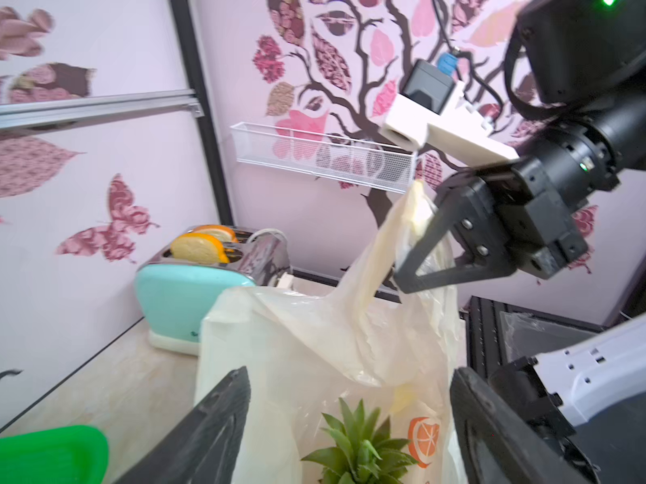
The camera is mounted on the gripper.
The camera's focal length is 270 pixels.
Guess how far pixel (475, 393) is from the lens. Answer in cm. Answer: 7.4 cm
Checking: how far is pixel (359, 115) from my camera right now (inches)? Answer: 22.5 in
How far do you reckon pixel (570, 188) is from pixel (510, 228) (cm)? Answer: 3.9 cm
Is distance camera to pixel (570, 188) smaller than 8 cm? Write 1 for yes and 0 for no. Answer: 0
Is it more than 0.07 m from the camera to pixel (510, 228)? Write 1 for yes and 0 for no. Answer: 1
